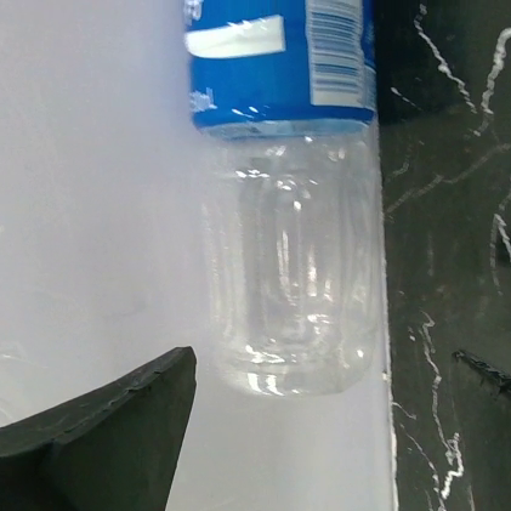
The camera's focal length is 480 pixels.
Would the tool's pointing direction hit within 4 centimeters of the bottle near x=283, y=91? No
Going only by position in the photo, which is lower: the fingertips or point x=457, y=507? Point x=457, y=507
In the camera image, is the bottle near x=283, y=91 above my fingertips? Yes
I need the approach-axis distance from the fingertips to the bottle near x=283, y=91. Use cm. 6 centimeters
